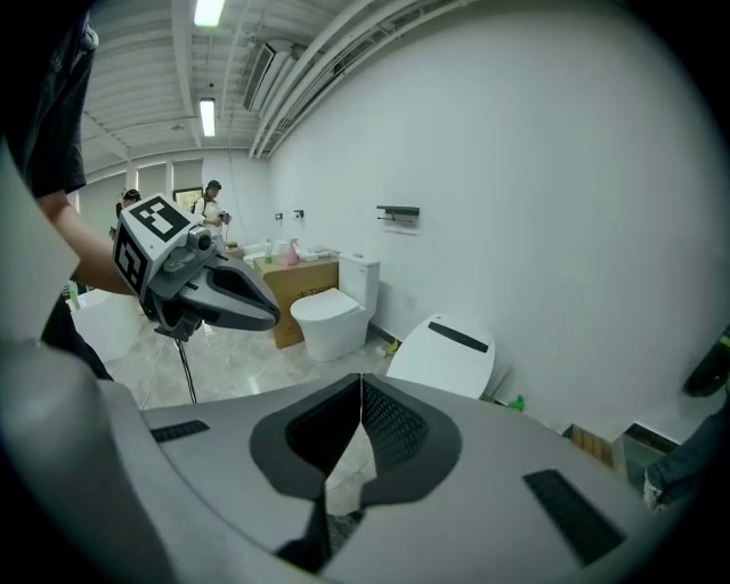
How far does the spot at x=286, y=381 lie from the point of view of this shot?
103.0 centimeters
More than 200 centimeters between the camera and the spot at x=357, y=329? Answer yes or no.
No
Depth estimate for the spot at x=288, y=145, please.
235.7 centimeters
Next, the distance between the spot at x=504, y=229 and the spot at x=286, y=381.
155.1 centimeters
